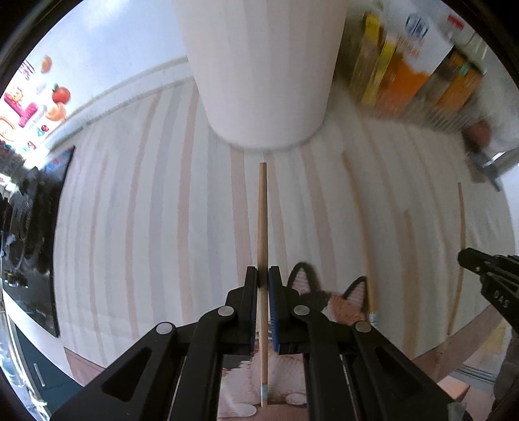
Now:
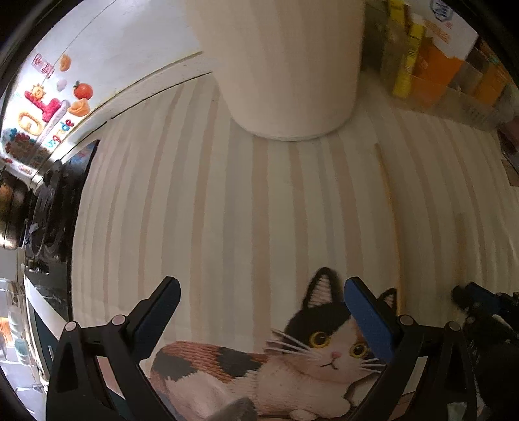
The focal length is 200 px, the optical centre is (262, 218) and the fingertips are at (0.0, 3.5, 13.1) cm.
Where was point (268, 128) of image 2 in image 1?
[246, 136]
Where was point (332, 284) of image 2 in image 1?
[309, 276]
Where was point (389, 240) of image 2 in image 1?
[356, 236]
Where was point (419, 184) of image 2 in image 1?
[382, 186]
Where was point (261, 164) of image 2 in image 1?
[239, 171]
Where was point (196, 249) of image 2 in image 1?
[183, 252]
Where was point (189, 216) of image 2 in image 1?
[175, 221]
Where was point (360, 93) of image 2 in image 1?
[330, 104]
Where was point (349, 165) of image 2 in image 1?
[320, 171]
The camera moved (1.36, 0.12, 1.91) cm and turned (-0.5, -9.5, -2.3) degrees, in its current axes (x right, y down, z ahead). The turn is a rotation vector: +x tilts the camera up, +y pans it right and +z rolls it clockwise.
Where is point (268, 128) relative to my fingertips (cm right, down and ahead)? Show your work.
In image 1: (246, 136)
Lens distortion: too large to triangulate
Depth ≈ 18.3 cm
Right of the camera ≈ 0.6 cm
Down from the camera ≈ -8.9 cm
From the fingertips = (right, down, depth) − fingertips = (0.6, -8.9, 18.3) − (0.0, 3.5, 13.1) = (0.6, -12.4, 5.2) cm
Between the fingers? no
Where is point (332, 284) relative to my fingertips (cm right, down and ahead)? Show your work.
In image 1: (309, 276)
Lens distortion: too large to triangulate
Depth ≈ 14.8 cm
Right of the camera ≈ 5.6 cm
Down from the camera ≈ 5.3 cm
From the fingertips = (right, down, depth) − fingertips = (5.6, 5.3, 14.8) − (0.0, 3.5, 13.1) = (5.6, 1.8, 1.7) cm
Between the fingers? no
